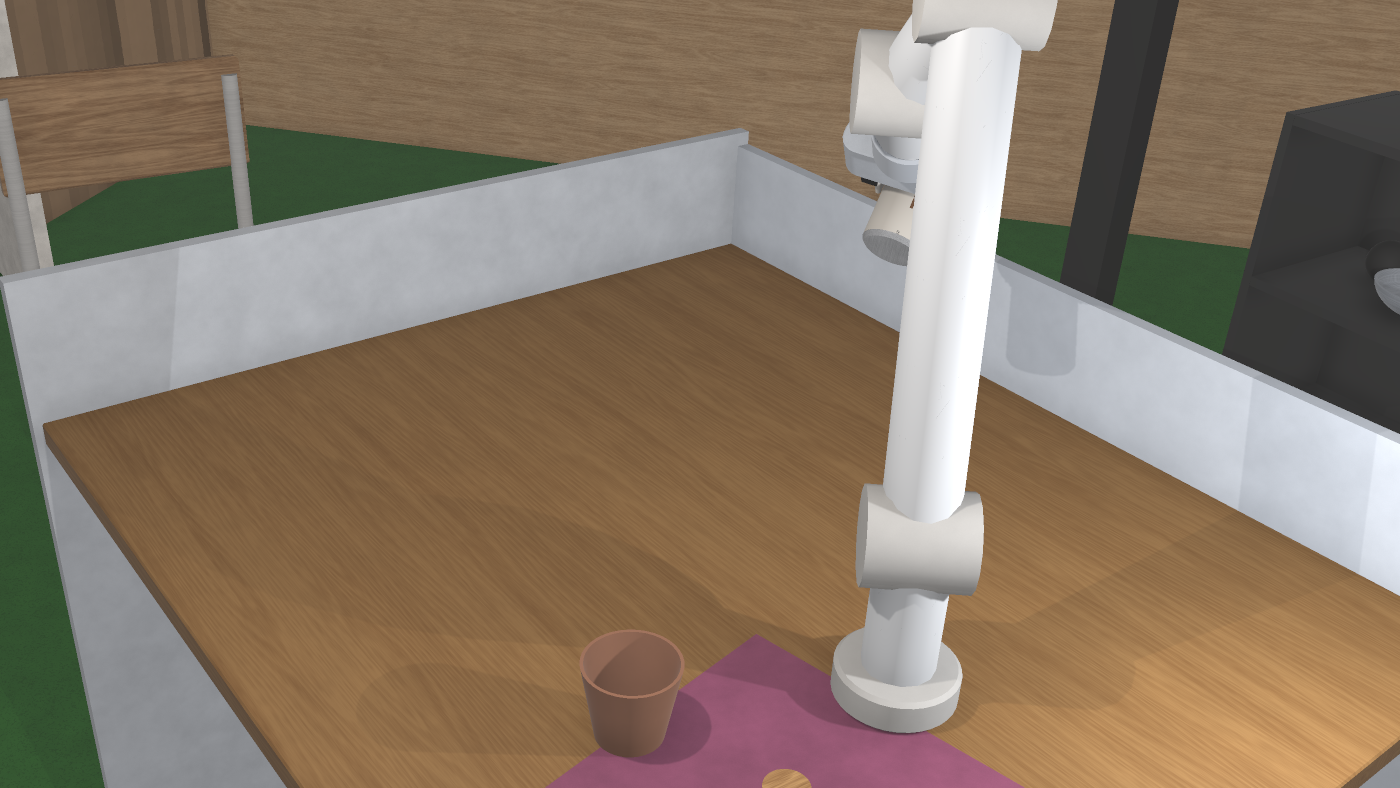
### Guess how far the cup near [631, 675] is from the lens. Measure in metres. Round it. Number only.
1.2

### camera to pixel [1179, 590] distance pls
Measure in metres. Round it. Number only.
1.4

### depth of pixel [210, 496]
Measure in metres. Round it. Number only.
1.5

### What distance separates pixel [902, 689] from the camera in metres? Round it. Number only.
1.2

### depth check: pixel [877, 52] vs pixel [72, 357], which is farther
pixel [72, 357]

### Say how far pixel [902, 689] is from pixel [234, 61]. Measure in metres. Round it. Number only.
1.8

### Pixel [234, 61] — depth in metres? Round it. Number only.
2.5

